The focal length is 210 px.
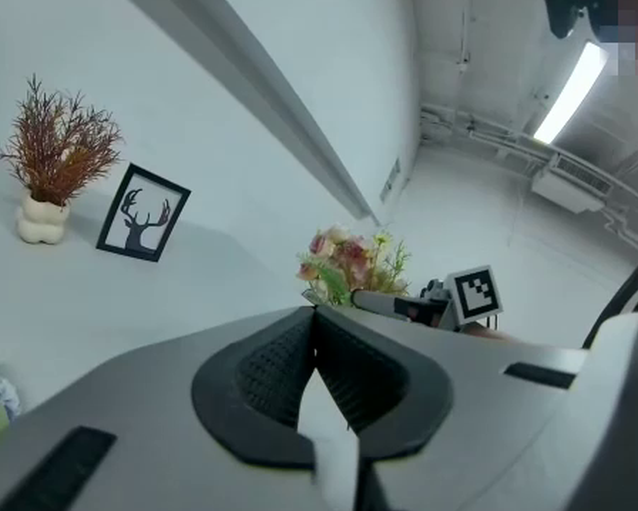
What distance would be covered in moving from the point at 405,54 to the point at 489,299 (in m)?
2.082

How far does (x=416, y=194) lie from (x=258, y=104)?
277.1 centimetres

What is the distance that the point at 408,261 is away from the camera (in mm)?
2922

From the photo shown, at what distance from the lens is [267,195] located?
114.8 cm

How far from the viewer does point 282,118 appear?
931 millimetres

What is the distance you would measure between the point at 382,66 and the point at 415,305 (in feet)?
5.345

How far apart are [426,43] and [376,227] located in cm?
231.0

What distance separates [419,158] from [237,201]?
9.975ft

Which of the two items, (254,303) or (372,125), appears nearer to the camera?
(254,303)

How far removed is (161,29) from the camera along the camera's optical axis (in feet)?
1.072

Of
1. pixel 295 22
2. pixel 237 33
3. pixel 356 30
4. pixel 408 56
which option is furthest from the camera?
pixel 408 56

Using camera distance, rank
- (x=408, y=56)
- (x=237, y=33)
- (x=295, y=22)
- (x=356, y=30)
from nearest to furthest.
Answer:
1. (x=237, y=33)
2. (x=295, y=22)
3. (x=356, y=30)
4. (x=408, y=56)

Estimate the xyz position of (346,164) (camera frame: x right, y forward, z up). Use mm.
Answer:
(198, 1385, 627)

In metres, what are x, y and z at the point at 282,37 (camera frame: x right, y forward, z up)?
(-0.133, 0.523, 0.784)

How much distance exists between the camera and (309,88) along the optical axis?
769mm

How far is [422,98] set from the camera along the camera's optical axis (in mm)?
2051

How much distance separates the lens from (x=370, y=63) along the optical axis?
3.254 ft

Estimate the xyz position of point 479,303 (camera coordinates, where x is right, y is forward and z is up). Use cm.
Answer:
(19.4, 23.4, -6.7)

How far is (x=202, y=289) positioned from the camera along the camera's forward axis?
0.511 metres

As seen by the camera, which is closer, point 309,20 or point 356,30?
point 309,20

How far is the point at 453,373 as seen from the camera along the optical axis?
0.189 feet

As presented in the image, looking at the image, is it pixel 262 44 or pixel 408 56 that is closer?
pixel 262 44

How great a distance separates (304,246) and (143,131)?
1420 millimetres
